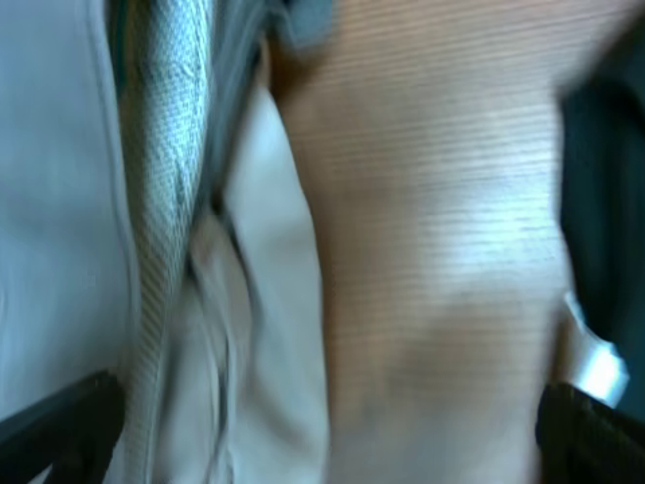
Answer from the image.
(1) If I push the grey garment at (19, 270) from its left side, will it move toward the centre or away from the centre of the photo?
Solution: toward the centre
(2) Which way should the grey garment at (19, 270) slide to reach the nearer side edge of the photo, left or right?
Solution: left
